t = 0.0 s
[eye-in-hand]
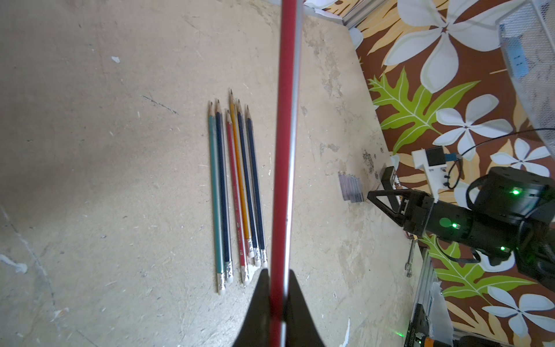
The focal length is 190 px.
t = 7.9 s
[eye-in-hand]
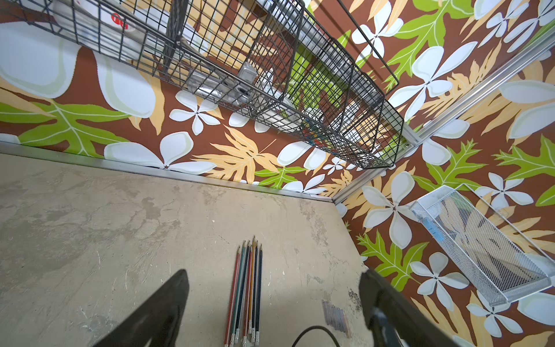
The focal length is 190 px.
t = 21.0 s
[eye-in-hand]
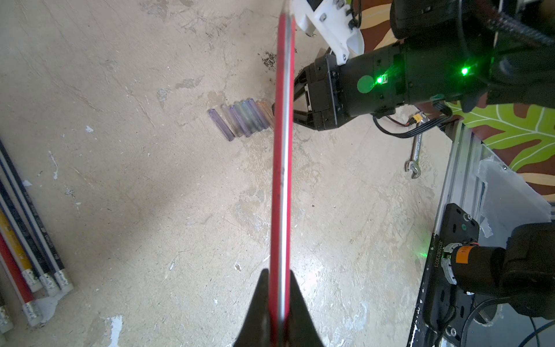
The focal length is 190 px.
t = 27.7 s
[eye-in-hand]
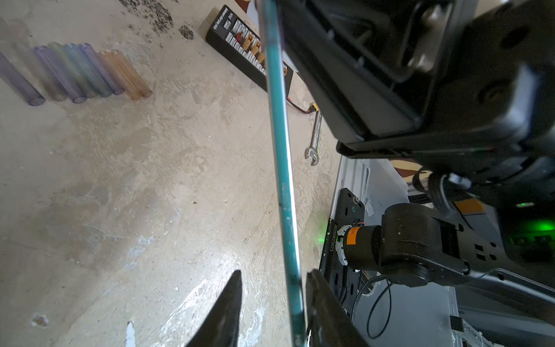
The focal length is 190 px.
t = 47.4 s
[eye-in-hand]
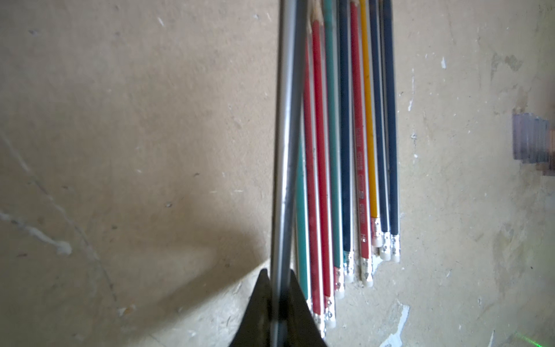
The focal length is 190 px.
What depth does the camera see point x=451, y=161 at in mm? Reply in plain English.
The depth is 171 mm.
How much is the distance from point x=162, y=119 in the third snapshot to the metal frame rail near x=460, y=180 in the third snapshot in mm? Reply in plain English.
Around 537 mm, point to point.
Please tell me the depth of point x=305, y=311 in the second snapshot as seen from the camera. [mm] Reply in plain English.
It's about 462 mm away.
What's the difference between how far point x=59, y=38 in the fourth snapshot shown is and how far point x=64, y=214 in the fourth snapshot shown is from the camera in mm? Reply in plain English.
26 mm behind.
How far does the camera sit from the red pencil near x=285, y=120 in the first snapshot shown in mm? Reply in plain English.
It's 63 mm away.
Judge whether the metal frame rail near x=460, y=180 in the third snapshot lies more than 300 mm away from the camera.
Yes
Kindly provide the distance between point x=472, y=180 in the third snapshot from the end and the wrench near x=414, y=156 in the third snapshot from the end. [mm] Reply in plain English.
It's about 154 mm.
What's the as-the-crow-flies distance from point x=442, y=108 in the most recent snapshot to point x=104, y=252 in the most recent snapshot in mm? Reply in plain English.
242 mm or so.
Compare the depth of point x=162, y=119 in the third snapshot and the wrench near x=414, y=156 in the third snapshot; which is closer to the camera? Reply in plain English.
It looks like point x=162, y=119 in the third snapshot is nearer.
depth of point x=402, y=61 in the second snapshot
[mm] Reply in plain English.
Roughly 440 mm from the viewpoint.
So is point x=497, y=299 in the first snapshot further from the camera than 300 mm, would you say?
Yes
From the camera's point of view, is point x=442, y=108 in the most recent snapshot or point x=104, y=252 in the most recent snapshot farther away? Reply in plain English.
Point x=442, y=108 in the most recent snapshot is farther.
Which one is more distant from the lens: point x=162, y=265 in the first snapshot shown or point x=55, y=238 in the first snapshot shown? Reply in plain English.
Point x=162, y=265 in the first snapshot shown is deeper.
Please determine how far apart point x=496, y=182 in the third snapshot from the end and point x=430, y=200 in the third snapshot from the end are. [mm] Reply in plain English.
They're about 198 mm apart.
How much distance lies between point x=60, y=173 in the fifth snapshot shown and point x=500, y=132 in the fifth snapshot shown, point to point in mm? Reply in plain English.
The distance is about 345 mm.
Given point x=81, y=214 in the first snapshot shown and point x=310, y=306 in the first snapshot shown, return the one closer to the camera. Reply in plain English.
Closer: point x=81, y=214 in the first snapshot shown
